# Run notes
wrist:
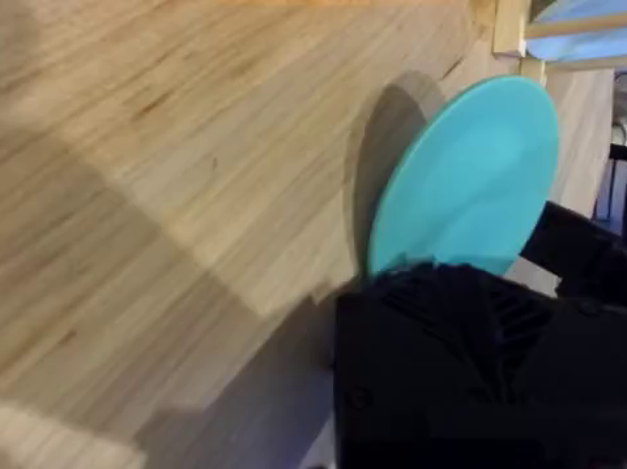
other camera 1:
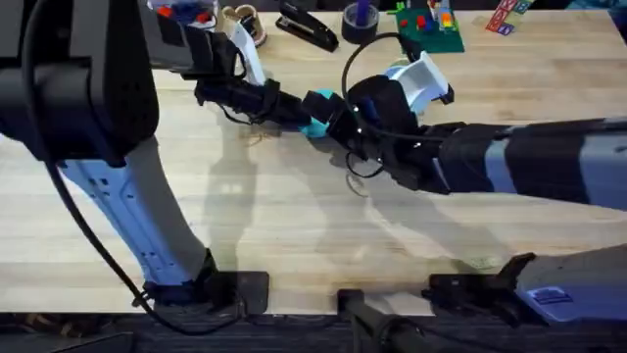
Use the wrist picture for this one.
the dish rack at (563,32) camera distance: 266 mm
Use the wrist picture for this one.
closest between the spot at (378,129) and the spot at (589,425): The spot at (589,425)
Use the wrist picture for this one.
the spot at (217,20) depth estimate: 115 mm
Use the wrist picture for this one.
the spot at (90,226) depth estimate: 95 mm
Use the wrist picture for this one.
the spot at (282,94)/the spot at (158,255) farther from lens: The spot at (282,94)
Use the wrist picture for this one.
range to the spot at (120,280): 101 mm
